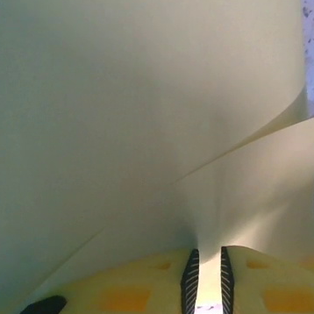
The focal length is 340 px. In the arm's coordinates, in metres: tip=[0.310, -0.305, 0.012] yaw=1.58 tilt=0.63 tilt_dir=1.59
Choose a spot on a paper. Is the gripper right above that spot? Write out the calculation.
Paper: pixel (97, 83)
Going straight down, the gripper lands at: (203, 257)
Offset right in the image ≈ -0.022 m
Offset up in the image ≈ 0.054 m
Image right, in the arm's axes = (cos(yaw), sin(yaw)) = (cos(1.58), sin(1.58)) = (-0.009, 1.000)
Image up, in the arm's axes = (-sin(yaw), cos(yaw)) = (-1.000, -0.009)
Move = offset right * image right + offset up * image up = -0.022 * (-0.009, 1.000) + 0.054 * (-1.000, -0.009) = (-0.054, -0.022) m
Target = tip + move = (0.310, -0.305) + (-0.054, -0.022) = (0.256, -0.327) m
Length of the move = sqrt((-0.054)^2 + (-0.022)^2) = 0.058 m
Lined up (within 0.02 m)? 0.058 >= 0.02, so no
